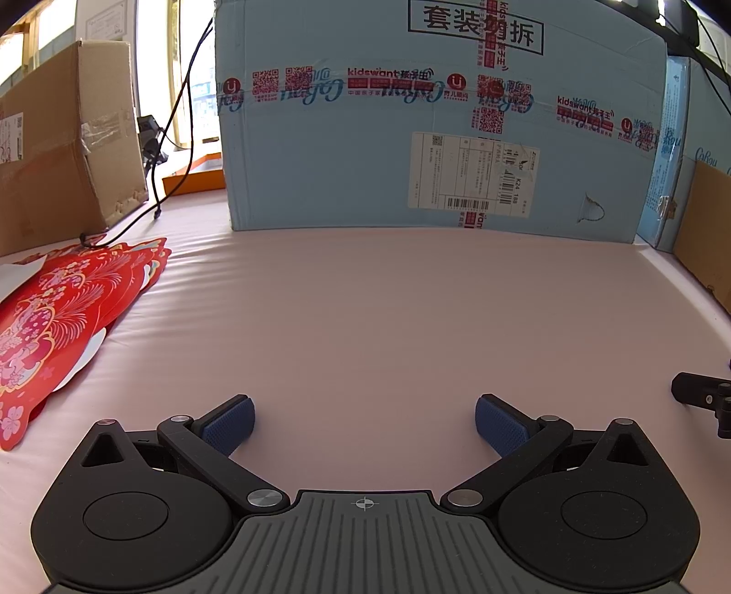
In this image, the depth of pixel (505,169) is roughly 29.0 cm.
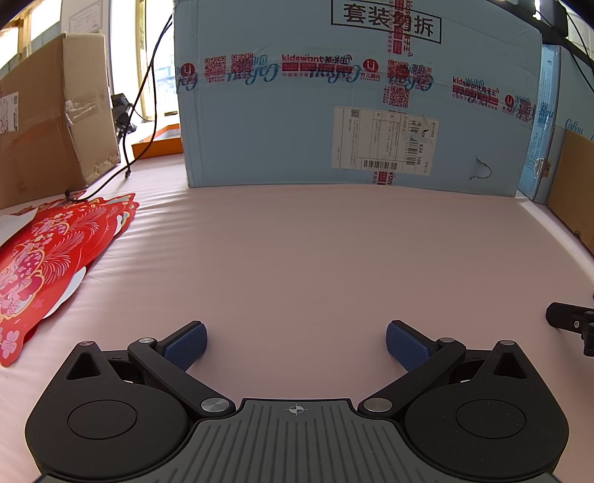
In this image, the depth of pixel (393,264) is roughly 20.6 cm.
